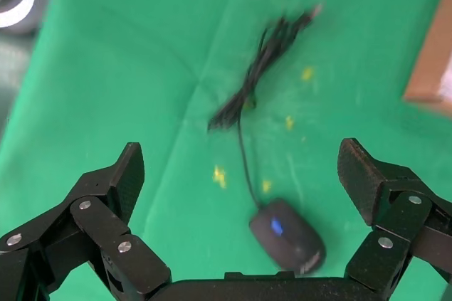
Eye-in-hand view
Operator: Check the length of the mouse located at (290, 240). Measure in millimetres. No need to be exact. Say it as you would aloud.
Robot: eighty-five millimetres
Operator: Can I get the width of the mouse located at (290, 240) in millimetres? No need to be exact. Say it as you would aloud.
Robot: fifty-four millimetres
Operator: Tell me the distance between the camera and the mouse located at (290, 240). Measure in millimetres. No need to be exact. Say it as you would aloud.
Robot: three hundred twenty-four millimetres
